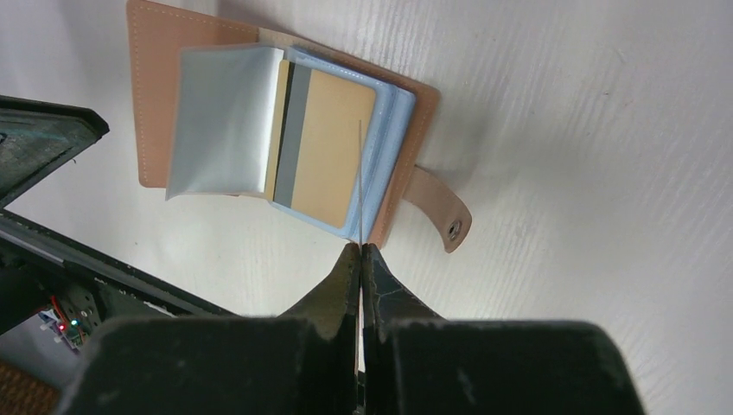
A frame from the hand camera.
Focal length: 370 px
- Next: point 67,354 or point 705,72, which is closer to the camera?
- point 705,72
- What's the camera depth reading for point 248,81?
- 19.8 cm
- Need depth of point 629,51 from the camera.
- 14.5 cm
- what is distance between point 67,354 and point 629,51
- 68.6 cm
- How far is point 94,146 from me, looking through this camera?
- 29.9 cm
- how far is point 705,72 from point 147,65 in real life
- 24.3 cm
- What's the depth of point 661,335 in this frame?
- 19.0 cm
